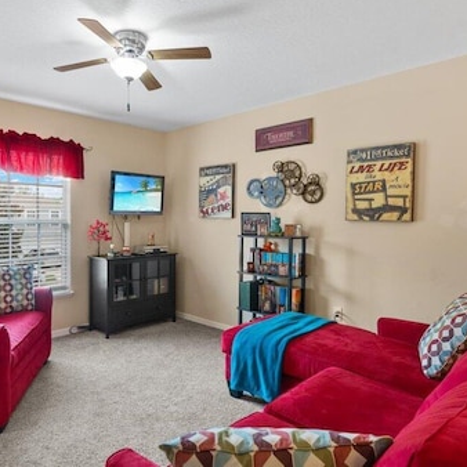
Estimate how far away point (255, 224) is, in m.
4.34
